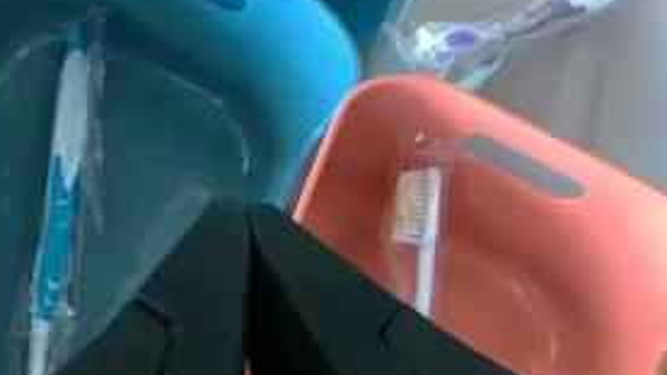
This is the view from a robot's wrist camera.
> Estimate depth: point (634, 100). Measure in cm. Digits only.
39.9
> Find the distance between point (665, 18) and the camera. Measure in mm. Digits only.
402
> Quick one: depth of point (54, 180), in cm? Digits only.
28.0
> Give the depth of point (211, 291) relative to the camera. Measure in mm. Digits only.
78
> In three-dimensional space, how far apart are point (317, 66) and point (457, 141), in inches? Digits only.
2.2
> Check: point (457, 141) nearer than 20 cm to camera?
No.
